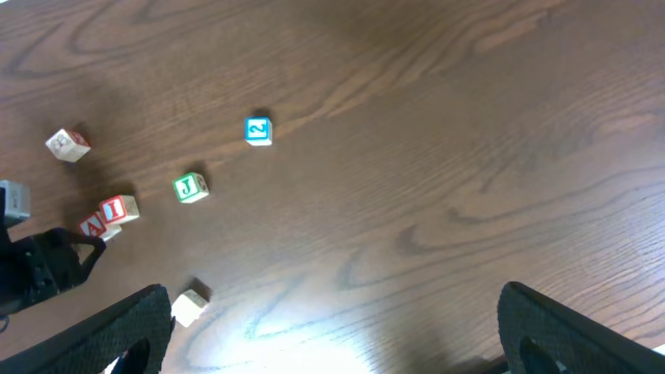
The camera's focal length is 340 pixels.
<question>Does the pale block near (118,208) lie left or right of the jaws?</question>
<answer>Left</answer>
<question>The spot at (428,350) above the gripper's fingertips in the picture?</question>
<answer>No</answer>
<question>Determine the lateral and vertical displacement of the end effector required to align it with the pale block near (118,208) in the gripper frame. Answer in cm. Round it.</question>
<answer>27 cm left, then 13 cm down</answer>
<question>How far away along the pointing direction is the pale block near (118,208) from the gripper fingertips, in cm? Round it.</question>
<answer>30 cm</answer>
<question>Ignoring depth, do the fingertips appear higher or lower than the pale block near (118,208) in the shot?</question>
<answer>Lower</answer>
